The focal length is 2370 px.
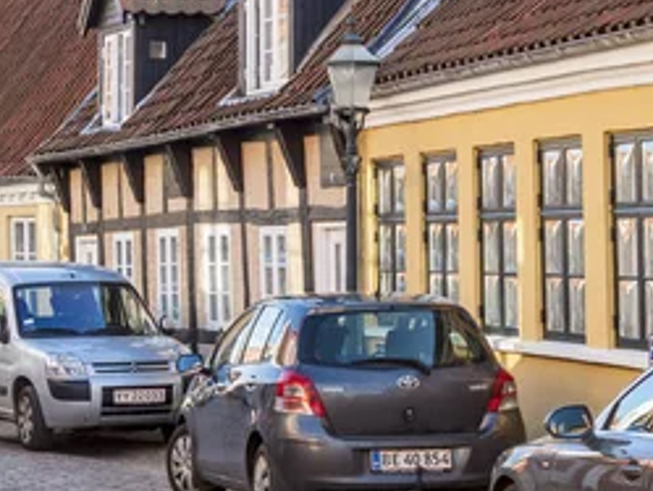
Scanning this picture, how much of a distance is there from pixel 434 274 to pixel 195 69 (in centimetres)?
762

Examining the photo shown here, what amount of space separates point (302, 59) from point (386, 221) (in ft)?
9.46

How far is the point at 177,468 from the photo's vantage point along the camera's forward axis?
1686 centimetres

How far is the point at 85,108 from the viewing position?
31.1m

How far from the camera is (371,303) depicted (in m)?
14.9

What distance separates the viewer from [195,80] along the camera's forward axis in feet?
89.3

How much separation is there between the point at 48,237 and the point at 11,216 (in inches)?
65.3

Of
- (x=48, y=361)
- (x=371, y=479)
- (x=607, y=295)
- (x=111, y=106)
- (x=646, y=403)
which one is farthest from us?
(x=111, y=106)

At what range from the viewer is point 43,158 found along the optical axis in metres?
30.2

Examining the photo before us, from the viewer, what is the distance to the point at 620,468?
964 cm

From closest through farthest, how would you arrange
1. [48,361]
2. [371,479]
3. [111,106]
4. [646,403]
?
[646,403], [371,479], [48,361], [111,106]

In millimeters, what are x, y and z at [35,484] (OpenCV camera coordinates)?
(-2262, 1854, 18383)

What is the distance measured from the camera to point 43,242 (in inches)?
1278

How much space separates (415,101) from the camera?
67.0 feet

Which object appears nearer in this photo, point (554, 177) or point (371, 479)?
point (371, 479)

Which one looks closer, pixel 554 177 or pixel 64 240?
pixel 554 177

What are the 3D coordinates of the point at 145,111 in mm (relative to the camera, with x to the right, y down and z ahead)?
(-2145, -1585, 27964)

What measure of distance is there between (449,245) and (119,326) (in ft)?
12.2

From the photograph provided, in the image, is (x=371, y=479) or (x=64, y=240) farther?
(x=64, y=240)

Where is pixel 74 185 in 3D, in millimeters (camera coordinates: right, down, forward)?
(-3279, -785, 30725)

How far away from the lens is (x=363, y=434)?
14324 mm

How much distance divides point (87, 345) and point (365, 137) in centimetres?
319

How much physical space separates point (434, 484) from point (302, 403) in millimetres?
929
